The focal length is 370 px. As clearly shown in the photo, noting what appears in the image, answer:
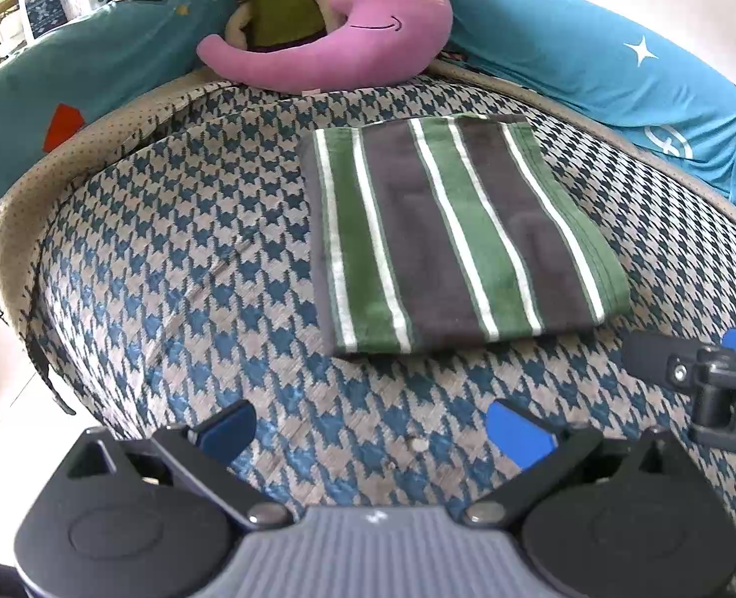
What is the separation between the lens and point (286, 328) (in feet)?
0.658

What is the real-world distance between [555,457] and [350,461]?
11.1 cm

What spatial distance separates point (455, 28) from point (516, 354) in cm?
48.0

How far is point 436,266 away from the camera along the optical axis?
8.26 inches

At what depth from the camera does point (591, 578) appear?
0.036 m

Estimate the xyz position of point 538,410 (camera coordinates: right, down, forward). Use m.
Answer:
(0.090, 0.059, 0.176)

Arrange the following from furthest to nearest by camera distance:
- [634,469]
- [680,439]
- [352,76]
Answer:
[352,76] > [680,439] > [634,469]

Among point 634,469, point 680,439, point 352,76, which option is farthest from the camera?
point 352,76

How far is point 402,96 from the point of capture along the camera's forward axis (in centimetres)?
34.9

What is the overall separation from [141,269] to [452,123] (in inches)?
10.08

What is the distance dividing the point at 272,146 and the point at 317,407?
0.770 feet

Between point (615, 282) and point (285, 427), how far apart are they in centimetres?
20.8

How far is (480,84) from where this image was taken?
1.333 ft

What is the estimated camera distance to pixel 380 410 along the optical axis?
0.177 m

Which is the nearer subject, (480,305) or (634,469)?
(634,469)

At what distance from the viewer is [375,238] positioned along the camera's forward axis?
0.221 metres

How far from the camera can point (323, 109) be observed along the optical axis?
32.3cm

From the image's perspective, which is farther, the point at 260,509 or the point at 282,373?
the point at 282,373

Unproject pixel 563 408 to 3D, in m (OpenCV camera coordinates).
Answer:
(0.107, 0.059, 0.178)

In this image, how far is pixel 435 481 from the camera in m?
0.157

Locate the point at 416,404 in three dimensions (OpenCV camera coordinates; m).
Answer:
(0.024, 0.052, 0.179)

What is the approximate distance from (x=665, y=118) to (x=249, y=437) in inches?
21.84

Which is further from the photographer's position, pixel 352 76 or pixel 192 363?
pixel 352 76
